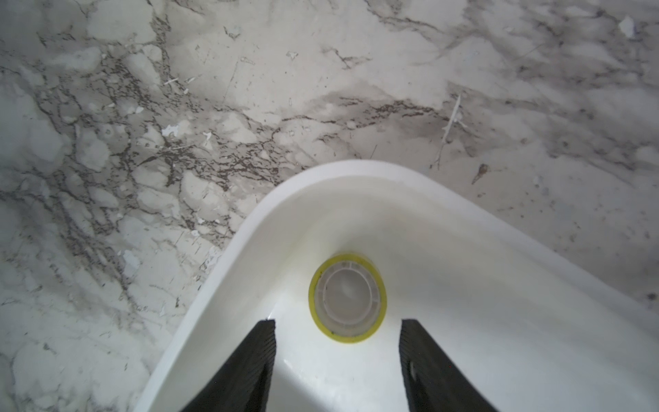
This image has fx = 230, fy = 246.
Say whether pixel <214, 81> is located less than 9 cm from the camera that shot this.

Nope

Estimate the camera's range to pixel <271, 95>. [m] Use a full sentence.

From the viewpoint of this photo, pixel <271, 95> is 0.154 m away.

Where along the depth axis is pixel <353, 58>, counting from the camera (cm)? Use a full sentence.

From the viewpoint of this photo, pixel <353, 58> is 15.0 cm away.

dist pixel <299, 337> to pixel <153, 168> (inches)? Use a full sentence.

The distance of pixel <299, 337> from pixel <153, 168> is about 5.7 in.

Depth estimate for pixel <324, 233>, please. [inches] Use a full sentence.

Relative to the camera, pixel <324, 233> sits at a depth of 5.7 in.

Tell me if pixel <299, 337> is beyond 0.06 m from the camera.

Yep

